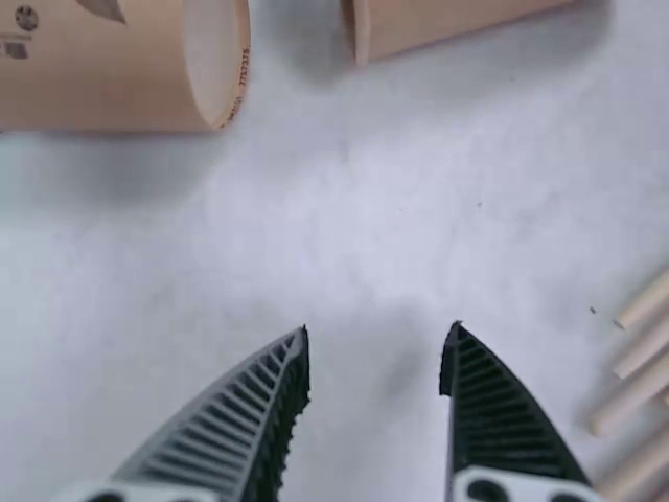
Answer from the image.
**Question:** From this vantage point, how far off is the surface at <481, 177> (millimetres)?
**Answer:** 173

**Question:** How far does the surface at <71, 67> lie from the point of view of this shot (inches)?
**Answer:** 5.4

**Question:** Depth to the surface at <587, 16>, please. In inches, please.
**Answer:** 6.8

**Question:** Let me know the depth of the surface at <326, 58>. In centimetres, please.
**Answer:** 19.0

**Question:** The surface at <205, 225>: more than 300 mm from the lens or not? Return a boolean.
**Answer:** False

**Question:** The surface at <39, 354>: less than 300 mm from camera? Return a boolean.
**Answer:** True

